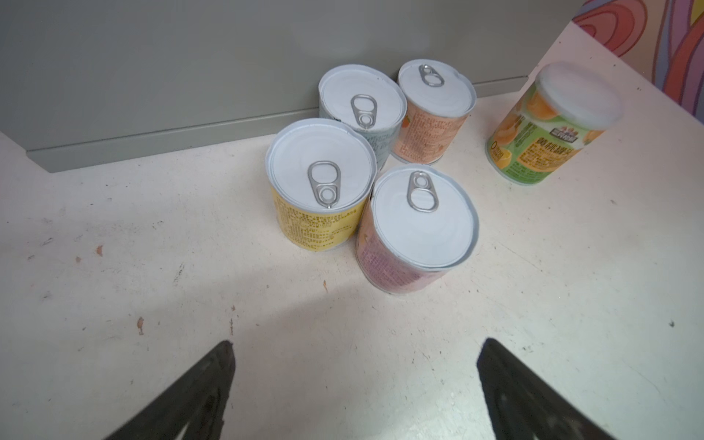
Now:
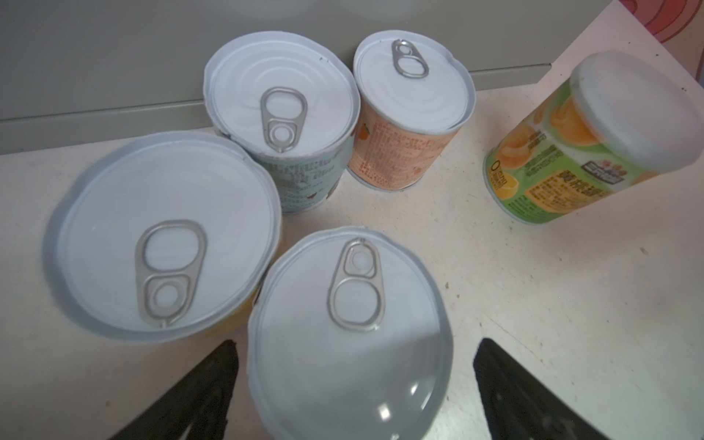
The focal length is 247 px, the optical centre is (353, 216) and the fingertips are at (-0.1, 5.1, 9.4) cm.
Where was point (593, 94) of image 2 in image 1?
[549, 86]
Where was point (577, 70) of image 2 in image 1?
[538, 74]
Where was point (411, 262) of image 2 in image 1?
[449, 183]
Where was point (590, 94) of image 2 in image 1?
[547, 87]
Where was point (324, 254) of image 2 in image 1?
[401, 178]
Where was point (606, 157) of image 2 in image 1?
[563, 124]
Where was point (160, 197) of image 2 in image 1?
[312, 150]
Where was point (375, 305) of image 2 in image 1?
[433, 201]
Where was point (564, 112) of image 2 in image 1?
[534, 100]
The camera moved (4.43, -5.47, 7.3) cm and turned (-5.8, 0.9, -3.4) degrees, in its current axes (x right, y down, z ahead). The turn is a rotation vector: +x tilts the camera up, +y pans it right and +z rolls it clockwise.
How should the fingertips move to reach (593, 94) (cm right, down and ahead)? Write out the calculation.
In image 1: (549, 86)
Lens distortion: small
With the camera's turn undone = (549, 86) rotated by (5.8, -0.9, 3.4) degrees = (562, 67)
Parallax in x = 562 - 593 = -31 px
Pixels from centre = 562 - 353 = 209 px
Depth = (focal length × move right - pixels from centre × move ahead) / parallax = (247 × 4.43 - 209 × 7.3) / (-31) = (1094.21 - 1525.7) / (-31) = -431.49 / (-31) = 13.9 cm
Right of the camera ≈ 13.5 cm
Down from the camera ≈ -6.5 cm
Offset = (right, down, depth) - fingertips = (13.5, -6.5, 13.9) - (-0.1, 5.1, 9.4) = (13.6, -11.6, 4.5) cm
Between the fingers? no
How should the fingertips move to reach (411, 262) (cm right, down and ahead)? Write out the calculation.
In image 1: (449, 183)
Lens distortion: small
With the camera's turn undone = (449, 183) rotated by (5.8, -0.9, 3.4) degrees = (449, 163)
Parallax in y = 163 - 262 = -99 px
Pixels from centre = 163 - 216 = -53 px
Depth = (focal length × move down - pixels from centre × move ahead) / parallax = (247 × (-5.47) - (-53) × 7.3) / (-99) = (-1351.09 - (-386.9)) / (-99) = -964.19 / (-99) = 9.7 cm
Right of the camera = (x - centre x) × depth / focal length = (411 - 353) × 9.7 / 247 = 2.3 cm
Down from the camera = (y - centre y) × depth / focal length = (262 - 216) × 9.7 / 247 = 1.8 cm
Offset = (right, down, depth) - fingertips = (2.3, 1.8, 9.7) - (-0.1, 5.1, 9.4) = (2.4, -3.3, 0.3) cm
Between the fingers? no
